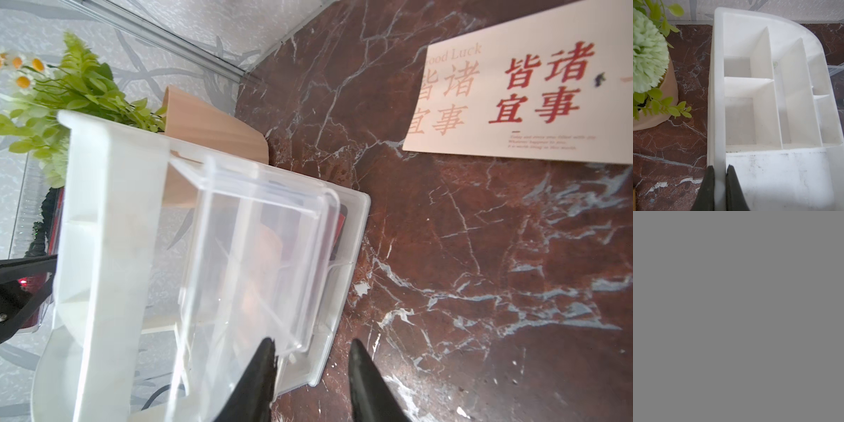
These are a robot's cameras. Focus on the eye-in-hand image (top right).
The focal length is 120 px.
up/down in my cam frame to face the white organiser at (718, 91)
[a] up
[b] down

a

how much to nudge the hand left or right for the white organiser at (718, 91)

left: 0.2 centimetres

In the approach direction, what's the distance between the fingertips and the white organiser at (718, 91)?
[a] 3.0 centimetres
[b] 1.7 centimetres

a

